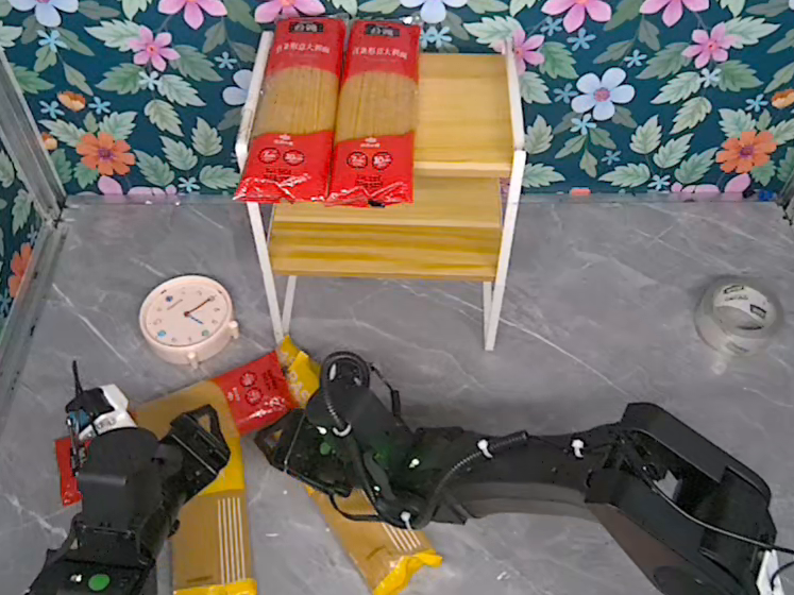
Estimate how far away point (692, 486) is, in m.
0.565
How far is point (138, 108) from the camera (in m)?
1.142
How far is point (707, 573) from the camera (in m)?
0.508
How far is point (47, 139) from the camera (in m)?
1.192
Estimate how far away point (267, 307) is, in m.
0.994
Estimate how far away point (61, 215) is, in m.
1.251
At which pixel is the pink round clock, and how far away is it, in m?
(189, 319), 1.061 m
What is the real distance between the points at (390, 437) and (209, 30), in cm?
61.9
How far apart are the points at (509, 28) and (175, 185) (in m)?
0.579
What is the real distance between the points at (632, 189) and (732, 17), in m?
0.316
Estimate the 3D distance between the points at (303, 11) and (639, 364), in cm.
64.6
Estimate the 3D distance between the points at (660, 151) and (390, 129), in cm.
58.5
